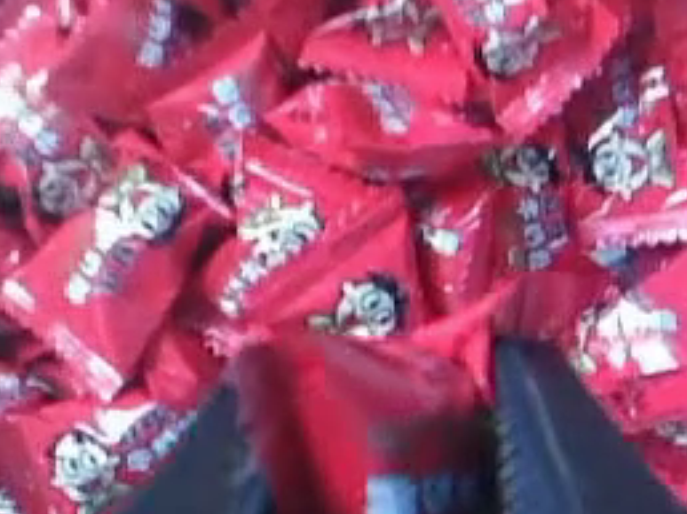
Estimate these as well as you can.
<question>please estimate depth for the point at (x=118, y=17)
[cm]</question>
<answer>23.5 cm.</answer>
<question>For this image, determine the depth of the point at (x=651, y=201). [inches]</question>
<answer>9.4 in.</answer>
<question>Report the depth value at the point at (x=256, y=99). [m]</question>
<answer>0.232 m.</answer>
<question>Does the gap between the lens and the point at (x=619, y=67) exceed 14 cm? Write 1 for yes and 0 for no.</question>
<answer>1</answer>
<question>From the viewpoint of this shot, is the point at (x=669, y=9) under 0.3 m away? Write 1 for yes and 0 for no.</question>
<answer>1</answer>
